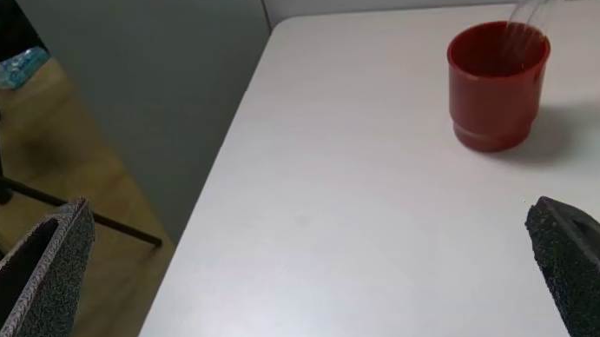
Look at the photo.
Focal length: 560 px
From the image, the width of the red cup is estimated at 77 mm.
